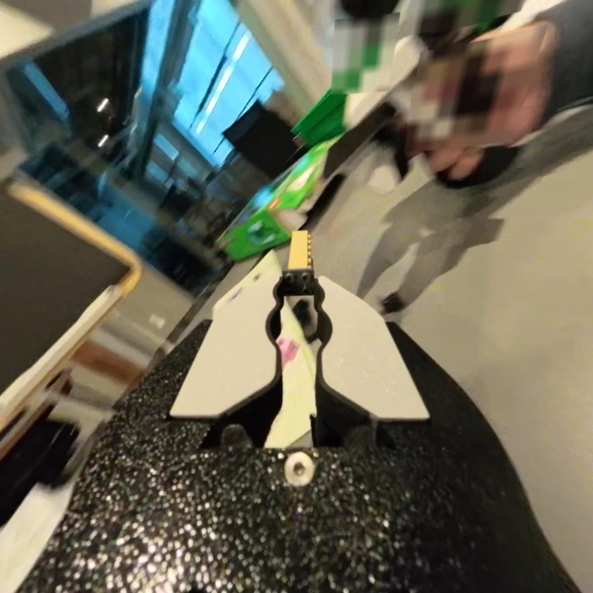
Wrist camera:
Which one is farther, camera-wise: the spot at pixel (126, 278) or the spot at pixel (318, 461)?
the spot at pixel (126, 278)
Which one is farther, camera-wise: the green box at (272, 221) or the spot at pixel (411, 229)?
the green box at (272, 221)
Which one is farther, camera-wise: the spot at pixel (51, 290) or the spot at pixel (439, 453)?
the spot at pixel (51, 290)
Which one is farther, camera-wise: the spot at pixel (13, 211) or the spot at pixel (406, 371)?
the spot at pixel (13, 211)
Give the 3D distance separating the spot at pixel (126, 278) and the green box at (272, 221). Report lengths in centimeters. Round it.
approx. 27 cm
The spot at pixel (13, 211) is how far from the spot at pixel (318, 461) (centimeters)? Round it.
approx. 56 cm
